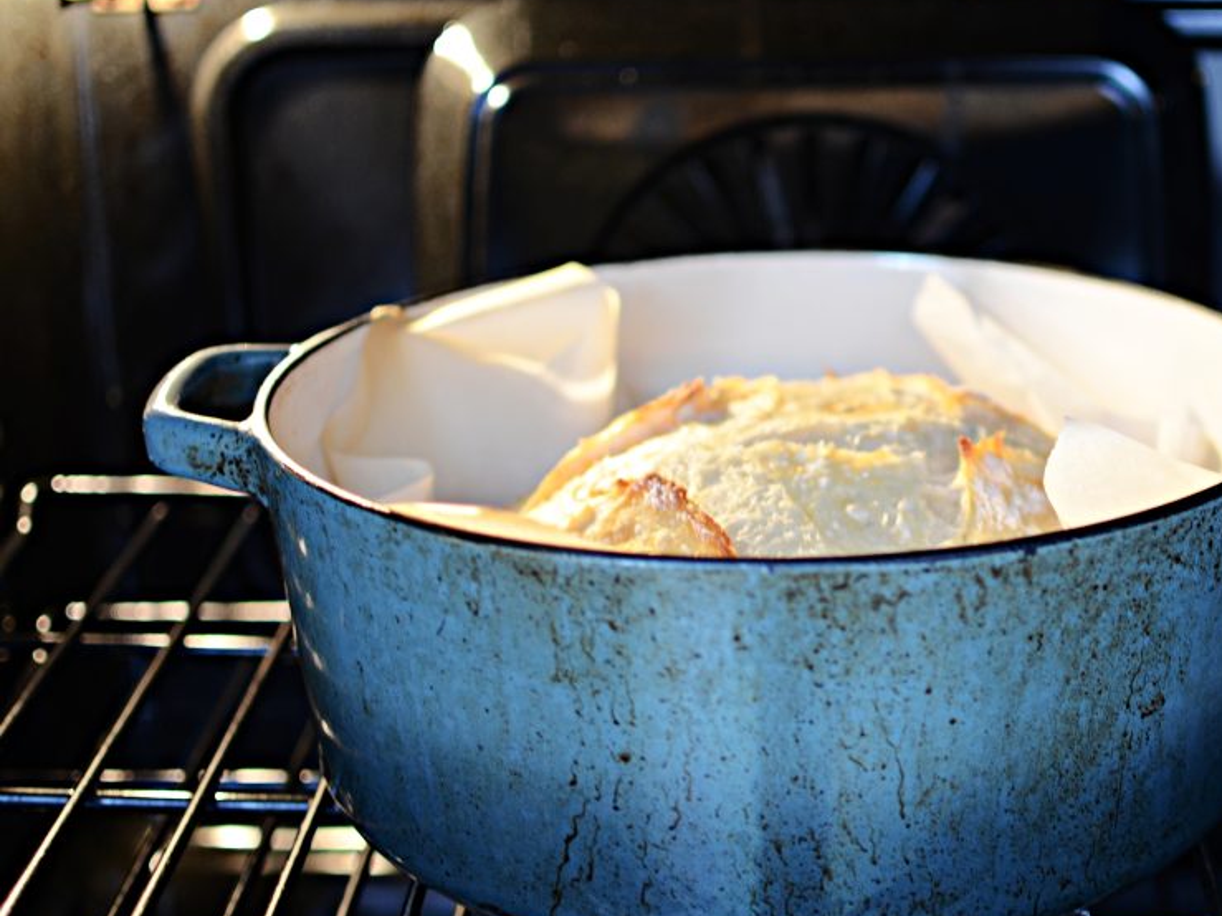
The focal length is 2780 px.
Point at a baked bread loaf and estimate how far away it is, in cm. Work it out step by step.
Pixel: (802, 472)
Edges: (523, 503), (1042, 462)
Size in pixels = sqrt((1042 - 523)^2 + (503 - 462)^2) = 521 px
True size: about 14.3 cm
Depth = focal length * true size / size in pixels = 2780 * 14.3 / 521 = 76.3 cm
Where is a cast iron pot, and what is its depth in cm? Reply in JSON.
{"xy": [796, 662], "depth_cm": 65.2}
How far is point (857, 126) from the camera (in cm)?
95.3
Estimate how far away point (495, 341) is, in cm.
84.1
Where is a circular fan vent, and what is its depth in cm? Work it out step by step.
Pixel: (797, 194)
Edges: (609, 219), (964, 187)
Size in pixels = sqrt((964 - 609)^2 + (219 - 187)^2) = 356 px
True size: about 12.4 cm
Depth = focal length * true size / size in pixels = 2780 * 12.4 / 356 = 96.8 cm
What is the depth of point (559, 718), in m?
0.67
